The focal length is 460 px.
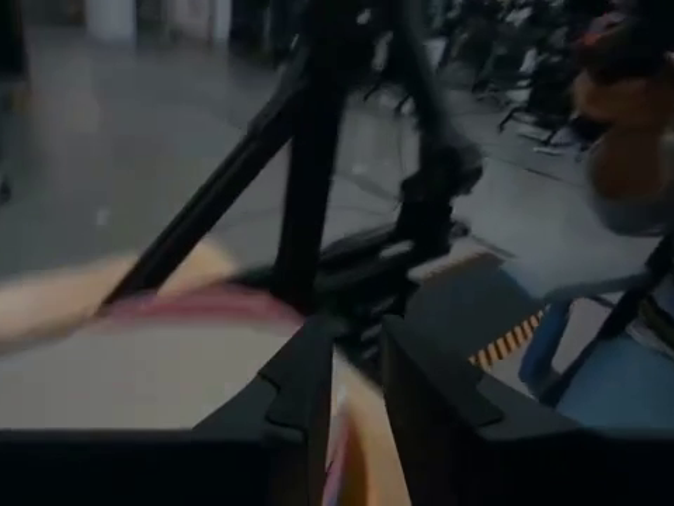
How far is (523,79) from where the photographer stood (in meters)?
4.573

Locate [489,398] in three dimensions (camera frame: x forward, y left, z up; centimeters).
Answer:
(6.7, -2.2, -2.1)

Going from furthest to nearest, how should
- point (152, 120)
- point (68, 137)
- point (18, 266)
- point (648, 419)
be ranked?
point (152, 120), point (68, 137), point (18, 266), point (648, 419)

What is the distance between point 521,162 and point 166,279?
3.843 meters

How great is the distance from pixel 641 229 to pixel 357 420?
46.0 cm

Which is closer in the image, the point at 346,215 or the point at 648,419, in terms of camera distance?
the point at 648,419

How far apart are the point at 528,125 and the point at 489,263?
287.8 centimetres

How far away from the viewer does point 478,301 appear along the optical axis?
188.5cm

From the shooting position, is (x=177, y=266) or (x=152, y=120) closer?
(x=177, y=266)

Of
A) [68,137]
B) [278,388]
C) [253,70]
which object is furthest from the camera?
[253,70]

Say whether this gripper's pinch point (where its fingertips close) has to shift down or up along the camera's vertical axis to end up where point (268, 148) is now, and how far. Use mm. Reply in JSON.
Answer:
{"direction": "up", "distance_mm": 104}

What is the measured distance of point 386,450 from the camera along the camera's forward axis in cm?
35.5

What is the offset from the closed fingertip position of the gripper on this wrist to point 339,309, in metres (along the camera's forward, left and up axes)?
(0.410, 0.004, -0.045)

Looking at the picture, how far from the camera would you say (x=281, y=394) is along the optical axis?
0.067 m

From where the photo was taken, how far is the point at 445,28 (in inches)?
185.13

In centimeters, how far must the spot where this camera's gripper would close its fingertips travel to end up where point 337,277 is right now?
42.2

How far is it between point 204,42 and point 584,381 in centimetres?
595.5

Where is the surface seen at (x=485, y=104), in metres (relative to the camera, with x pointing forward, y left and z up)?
(5.109, -1.636, 1.639)

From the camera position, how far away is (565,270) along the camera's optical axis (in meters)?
0.700

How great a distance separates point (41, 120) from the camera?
10.536ft

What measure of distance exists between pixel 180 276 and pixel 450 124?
36.8 cm

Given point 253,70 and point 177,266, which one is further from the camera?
point 253,70

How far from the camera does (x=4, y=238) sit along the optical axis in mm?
1883

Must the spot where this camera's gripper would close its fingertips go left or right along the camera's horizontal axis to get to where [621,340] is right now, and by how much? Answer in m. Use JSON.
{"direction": "right", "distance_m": 0.400}

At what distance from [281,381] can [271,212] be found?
2563mm

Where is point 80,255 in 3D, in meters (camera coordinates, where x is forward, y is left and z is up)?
(1.863, 1.081, -0.009)

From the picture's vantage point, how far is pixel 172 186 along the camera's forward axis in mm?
2576
